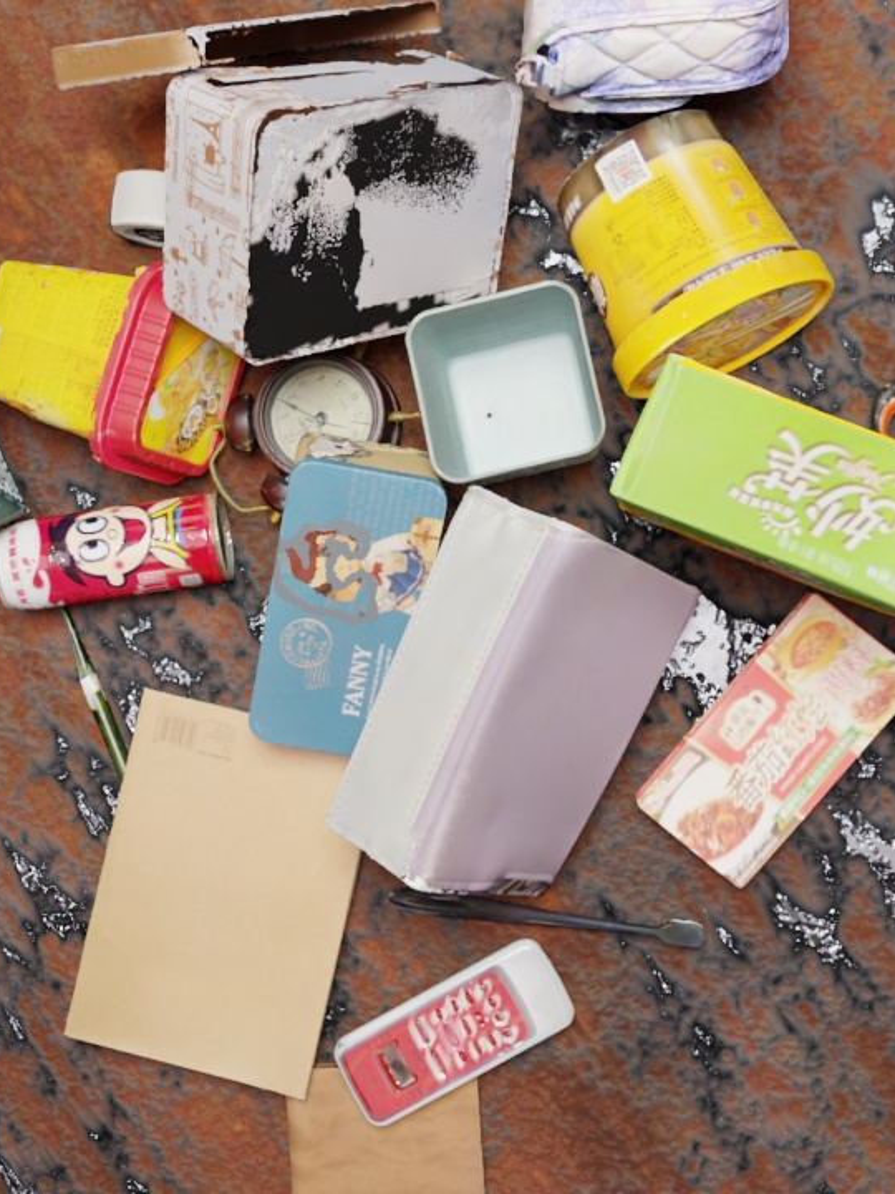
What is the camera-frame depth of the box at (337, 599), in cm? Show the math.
Edges: (376, 445), (322, 753)
Real span parallel to the image plane: about 17.3 cm
Span in pixels = sqrt((376 - 322)^2 + (753 - 445)^2) = 313 px
Focal length: about 1520 px
Depth = focal length * real span / span in pixels = 1520 * 17.3 / 313 = 84.0 cm
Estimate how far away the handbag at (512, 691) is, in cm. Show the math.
Edges: (587, 532), (413, 888)
Real span parallel to the image plane: about 21.1 cm
Span in pixels = sqrt((587 - 413)^2 + (888 - 532)^2) = 396 px
Depth = focal length * real span / span in pixels = 1520 * 21.1 / 396 = 81.0 cm
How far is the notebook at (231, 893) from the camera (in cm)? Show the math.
Edges: (244, 711), (161, 1062)
Real span parallel to the image plane: about 21.1 cm
Span in pixels = sqrt((244 - 161)^2 + (1062 - 711)^2) = 361 px
Depth = focal length * real span / span in pixels = 1520 * 21.1 / 361 = 88.8 cm
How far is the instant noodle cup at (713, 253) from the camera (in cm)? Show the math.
Edges: (614, 136), (749, 363)
Real span parallel to the image plane: about 14.0 cm
Span in pixels = sqrt((749 - 614)^2 + (363 - 136)^2) = 264 px
Depth = focal length * real span / span in pixels = 1520 * 14.0 / 264 = 80.6 cm
